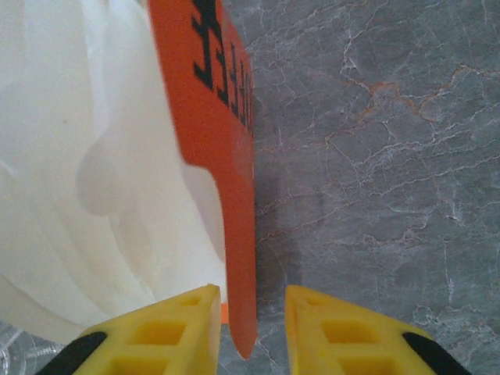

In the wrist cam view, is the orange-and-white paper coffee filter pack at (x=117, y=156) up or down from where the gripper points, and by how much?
14 millimetres up
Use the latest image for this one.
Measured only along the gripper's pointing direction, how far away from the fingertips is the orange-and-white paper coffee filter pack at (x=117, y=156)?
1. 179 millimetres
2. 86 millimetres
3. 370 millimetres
2
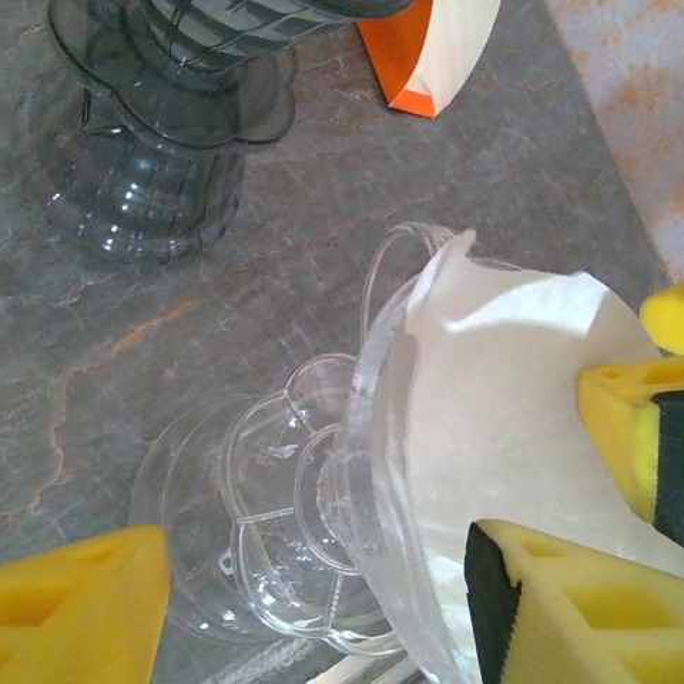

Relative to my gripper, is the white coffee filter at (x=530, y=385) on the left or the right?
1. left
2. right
2
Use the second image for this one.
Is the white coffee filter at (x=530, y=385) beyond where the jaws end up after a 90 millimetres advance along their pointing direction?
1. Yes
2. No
2
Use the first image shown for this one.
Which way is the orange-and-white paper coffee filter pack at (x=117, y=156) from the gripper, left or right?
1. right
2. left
2
